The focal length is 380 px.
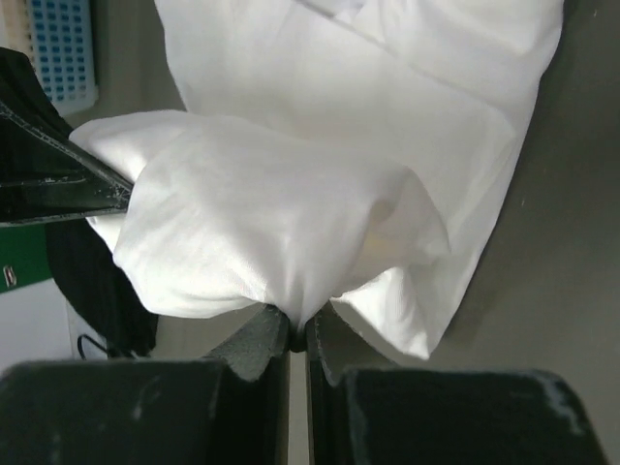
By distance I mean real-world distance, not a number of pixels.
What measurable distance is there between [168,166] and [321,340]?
124 mm

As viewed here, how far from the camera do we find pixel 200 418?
0.031m

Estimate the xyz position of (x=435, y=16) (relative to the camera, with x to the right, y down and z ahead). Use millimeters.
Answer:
(67, -117, 202)

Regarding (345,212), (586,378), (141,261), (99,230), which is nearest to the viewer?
(345,212)

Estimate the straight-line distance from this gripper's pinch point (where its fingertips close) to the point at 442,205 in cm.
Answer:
11.8

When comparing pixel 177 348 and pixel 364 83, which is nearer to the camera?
pixel 364 83

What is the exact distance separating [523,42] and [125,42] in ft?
1.279

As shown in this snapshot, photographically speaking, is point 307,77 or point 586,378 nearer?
point 586,378

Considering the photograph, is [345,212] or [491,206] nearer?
[345,212]

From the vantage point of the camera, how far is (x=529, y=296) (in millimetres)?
208

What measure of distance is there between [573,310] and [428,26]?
170mm

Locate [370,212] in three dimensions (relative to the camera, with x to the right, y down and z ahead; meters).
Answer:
(0.020, -0.008, 0.124)

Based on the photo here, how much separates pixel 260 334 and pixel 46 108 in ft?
0.752

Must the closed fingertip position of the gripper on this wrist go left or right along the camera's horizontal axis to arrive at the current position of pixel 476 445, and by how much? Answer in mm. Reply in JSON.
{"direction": "right", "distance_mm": 17}

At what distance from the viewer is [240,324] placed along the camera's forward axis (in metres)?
0.402

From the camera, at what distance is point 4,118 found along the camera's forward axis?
20.6cm

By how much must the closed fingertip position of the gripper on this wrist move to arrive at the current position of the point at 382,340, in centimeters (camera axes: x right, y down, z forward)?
(5.8, 5.8, 13.4)

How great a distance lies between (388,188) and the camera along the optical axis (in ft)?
0.419

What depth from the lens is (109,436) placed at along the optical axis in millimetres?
30

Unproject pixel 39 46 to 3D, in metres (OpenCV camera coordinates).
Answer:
(-0.280, -0.195, 0.388)

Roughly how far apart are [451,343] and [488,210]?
0.092 metres

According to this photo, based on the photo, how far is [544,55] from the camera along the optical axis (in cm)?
17.5

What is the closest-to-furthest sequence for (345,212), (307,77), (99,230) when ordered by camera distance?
1. (345,212)
2. (99,230)
3. (307,77)

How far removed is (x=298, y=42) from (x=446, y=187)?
0.467 ft

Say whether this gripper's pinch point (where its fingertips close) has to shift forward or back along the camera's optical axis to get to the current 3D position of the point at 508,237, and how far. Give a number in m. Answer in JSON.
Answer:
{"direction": "forward", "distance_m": 0.058}

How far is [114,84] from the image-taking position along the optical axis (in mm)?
440

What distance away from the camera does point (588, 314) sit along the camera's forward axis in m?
0.191
